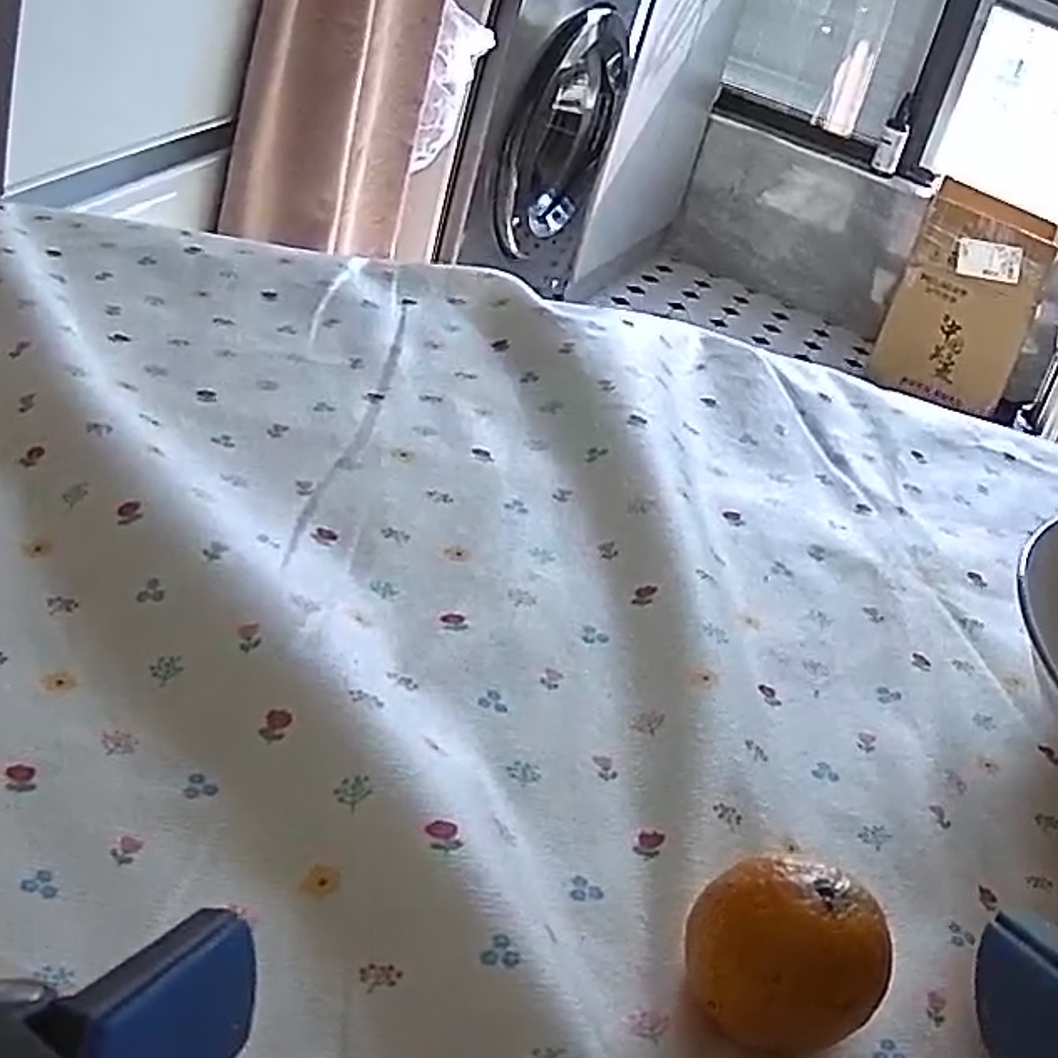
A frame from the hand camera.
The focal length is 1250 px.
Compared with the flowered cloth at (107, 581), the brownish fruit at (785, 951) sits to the right in the photo.
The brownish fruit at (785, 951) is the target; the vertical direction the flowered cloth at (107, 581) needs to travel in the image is down.
